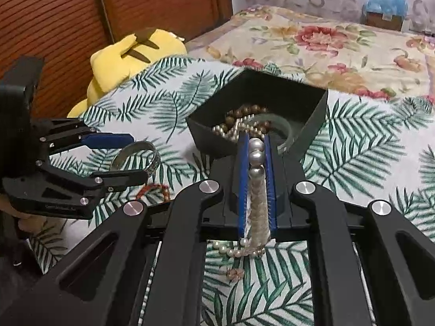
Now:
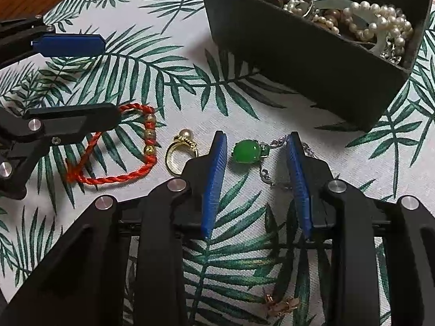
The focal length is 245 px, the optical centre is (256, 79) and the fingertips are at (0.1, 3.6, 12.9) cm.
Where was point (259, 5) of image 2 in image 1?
[216, 136]
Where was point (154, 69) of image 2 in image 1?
[165, 165]
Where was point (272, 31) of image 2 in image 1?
[223, 146]
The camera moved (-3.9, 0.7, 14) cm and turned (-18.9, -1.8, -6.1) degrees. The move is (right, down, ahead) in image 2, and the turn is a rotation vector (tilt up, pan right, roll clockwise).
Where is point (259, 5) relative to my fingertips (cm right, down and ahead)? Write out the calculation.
Match in image 1: (216, 136)
Lens distortion: too large to triangulate
Depth by eye ≈ 11.9 cm
Right of the camera = (x − centre x) × depth / focal length = (259 − 256) × 11.9 / 245 = 0.1 cm
Down from the camera = (y − centre y) × depth / focal length = (5 − 79) × 11.9 / 245 = -3.6 cm
Offset = (right, down, depth) − fingertips = (0.1, -3.6, 11.9) − (0.1, 3.6, 12.9) = (0.0, -7.2, -1.0) cm
Would closing now pinch that exact spot? no
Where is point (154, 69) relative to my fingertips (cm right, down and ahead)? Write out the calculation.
Match in image 1: (165, 165)
Lens distortion: too large to triangulate
Depth by eye ≈ 16.8 cm
Right of the camera ≈ -7.5 cm
Down from the camera ≈ -0.7 cm
Offset = (right, down, depth) − fingertips = (-7.5, -0.7, 16.8) − (0.1, 3.6, 12.9) = (-7.6, -4.3, 3.9) cm
Would closing now pinch that exact spot? no
